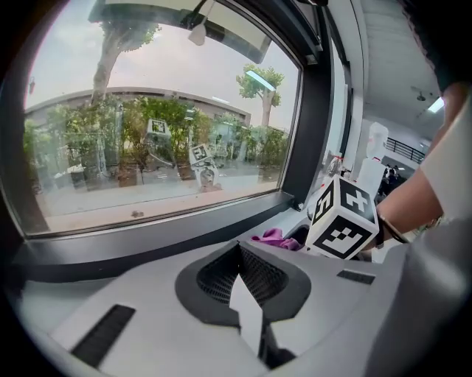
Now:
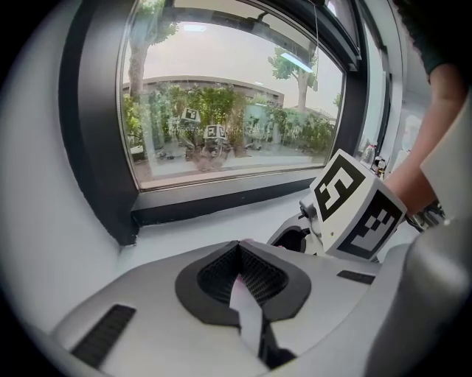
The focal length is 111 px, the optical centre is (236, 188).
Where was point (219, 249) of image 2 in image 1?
on the gripper
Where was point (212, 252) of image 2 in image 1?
on the gripper
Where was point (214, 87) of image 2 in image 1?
moved
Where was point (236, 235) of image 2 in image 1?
out of view
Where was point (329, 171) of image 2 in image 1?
moved
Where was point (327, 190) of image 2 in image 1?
moved
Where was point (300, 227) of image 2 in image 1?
moved
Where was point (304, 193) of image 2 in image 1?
hidden
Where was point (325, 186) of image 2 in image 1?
moved
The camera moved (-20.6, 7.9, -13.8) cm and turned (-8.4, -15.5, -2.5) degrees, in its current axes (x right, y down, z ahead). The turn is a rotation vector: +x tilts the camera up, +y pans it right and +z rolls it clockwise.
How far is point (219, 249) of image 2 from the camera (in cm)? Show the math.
Match in image 1: it moves with the camera, so can't triangulate
Depth by eye ≈ 8.6 cm
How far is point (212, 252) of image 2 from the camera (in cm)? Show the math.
Match in image 1: it moves with the camera, so can't triangulate
Depth by eye ≈ 7.9 cm
